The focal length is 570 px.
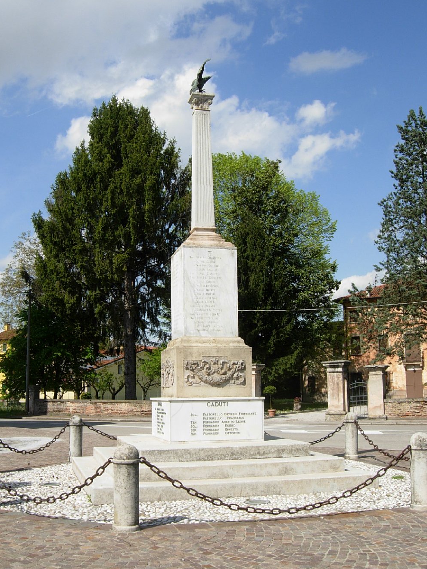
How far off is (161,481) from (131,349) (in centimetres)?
2336

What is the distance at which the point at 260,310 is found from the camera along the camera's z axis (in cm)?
3311

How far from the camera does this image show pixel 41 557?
5397mm

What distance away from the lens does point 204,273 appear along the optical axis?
33.8 ft

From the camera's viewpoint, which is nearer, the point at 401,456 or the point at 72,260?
the point at 401,456

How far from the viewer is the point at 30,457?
1282 centimetres

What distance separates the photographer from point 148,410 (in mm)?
28872

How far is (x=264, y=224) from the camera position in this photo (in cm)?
3694

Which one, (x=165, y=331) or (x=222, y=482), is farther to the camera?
(x=165, y=331)

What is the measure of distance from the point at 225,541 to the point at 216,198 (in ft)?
110

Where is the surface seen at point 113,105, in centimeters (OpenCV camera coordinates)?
(-582, -1046, 3330)

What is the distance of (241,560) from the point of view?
17.5 feet

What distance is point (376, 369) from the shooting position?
2590 cm

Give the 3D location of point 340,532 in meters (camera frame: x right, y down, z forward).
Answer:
(1.40, 2.74, 6.34)

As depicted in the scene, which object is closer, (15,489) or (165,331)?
(15,489)

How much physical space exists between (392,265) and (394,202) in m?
3.66

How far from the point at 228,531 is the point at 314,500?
2081 millimetres

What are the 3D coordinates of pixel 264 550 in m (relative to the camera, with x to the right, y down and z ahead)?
(0.50, 2.62, 5.64)

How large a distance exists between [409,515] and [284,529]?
5.68 feet

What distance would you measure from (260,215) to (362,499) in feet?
98.9

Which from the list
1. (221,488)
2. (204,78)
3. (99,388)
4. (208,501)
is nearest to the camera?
(208,501)

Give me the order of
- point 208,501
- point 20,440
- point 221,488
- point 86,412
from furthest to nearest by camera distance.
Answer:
point 86,412
point 20,440
point 221,488
point 208,501

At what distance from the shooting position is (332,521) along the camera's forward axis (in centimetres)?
684
